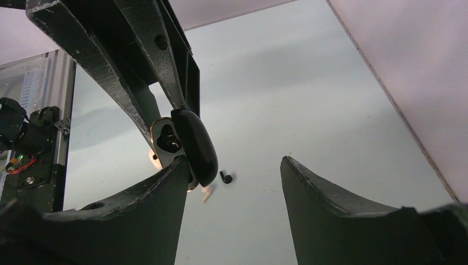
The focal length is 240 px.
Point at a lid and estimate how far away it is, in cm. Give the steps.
Pixel: (195, 146)
Edges: (182, 109), (212, 181)
Apparent span = √((212 - 182)² + (181 - 109)²) = 78 px
Actual span ≈ 4.8 cm
Depth = focal length · actual span / apparent span = 240 · 4.8 / 78 = 14.8 cm
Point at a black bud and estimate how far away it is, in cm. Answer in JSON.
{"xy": [225, 178], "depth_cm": 45.0}
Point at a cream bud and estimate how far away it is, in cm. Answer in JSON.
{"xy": [206, 193], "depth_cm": 45.0}
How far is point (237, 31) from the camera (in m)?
0.623
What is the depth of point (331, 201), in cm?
7.8
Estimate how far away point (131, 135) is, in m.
0.529
